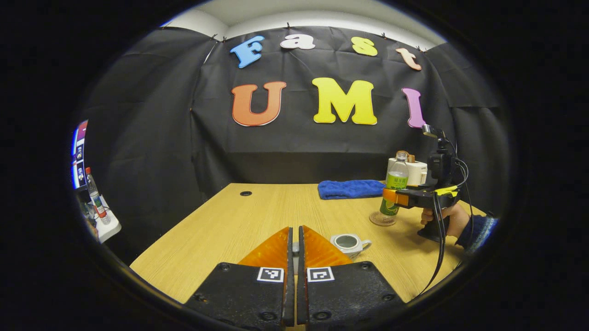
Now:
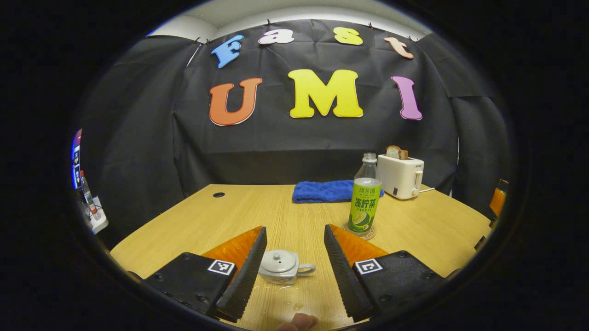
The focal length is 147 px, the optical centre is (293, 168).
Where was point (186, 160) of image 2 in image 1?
[204, 158]
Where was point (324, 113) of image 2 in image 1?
[344, 119]
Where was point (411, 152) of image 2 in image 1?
[416, 157]
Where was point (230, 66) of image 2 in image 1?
[252, 67]
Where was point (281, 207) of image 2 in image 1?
[312, 203]
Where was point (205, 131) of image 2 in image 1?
[228, 130]
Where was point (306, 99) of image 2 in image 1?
[328, 106]
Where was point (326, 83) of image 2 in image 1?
[346, 93]
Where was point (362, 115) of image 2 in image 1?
[376, 123]
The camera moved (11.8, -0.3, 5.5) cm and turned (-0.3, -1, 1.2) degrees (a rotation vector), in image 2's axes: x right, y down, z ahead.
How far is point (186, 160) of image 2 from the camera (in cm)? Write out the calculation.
Match in image 1: (204, 158)
Lens distortion: too large to triangulate
Depth ~ 66.7 cm
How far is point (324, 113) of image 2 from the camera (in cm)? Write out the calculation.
Match in image 1: (344, 119)
Lens distortion: too large to triangulate
Depth ~ 58.6 cm
